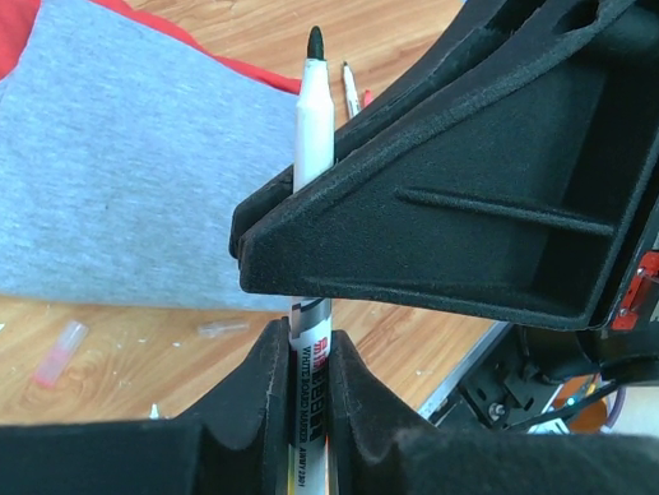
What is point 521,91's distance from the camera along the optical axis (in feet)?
0.339

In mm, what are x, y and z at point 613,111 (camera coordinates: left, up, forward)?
(-60, 29, 109)

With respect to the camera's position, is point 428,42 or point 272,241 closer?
point 272,241

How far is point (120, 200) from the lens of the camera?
0.291m

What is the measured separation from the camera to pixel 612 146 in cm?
10.9

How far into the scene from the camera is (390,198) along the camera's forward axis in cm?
10.2

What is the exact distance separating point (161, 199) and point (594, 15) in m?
0.256

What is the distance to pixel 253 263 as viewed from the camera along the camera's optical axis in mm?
97

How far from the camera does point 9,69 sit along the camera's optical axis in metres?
0.297

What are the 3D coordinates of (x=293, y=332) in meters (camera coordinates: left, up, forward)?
(0.008, -0.020, 0.116)

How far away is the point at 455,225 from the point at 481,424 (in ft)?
1.117

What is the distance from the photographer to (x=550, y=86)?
0.346 ft

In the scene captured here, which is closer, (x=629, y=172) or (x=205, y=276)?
(x=629, y=172)

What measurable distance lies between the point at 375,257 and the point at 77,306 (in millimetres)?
249

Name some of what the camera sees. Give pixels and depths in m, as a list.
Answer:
- pen (314, 132): 0.100 m

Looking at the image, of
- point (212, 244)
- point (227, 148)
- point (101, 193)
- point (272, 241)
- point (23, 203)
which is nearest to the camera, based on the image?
point (272, 241)

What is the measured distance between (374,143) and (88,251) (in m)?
0.229

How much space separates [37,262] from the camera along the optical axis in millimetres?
265
